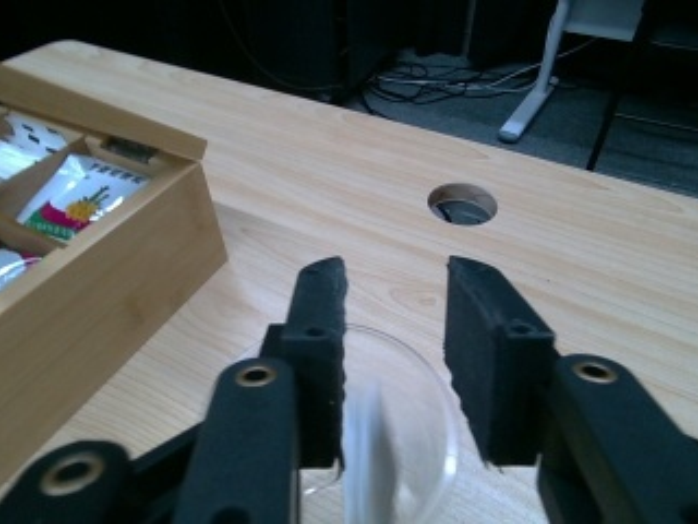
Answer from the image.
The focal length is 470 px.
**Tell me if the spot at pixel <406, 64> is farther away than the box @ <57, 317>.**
yes

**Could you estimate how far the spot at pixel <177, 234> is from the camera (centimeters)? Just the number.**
25.8

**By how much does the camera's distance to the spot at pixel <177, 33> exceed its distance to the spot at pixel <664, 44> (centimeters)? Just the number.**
20.7

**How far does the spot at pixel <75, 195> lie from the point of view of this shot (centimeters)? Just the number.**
24.6

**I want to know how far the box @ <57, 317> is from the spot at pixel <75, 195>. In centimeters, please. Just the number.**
7.3

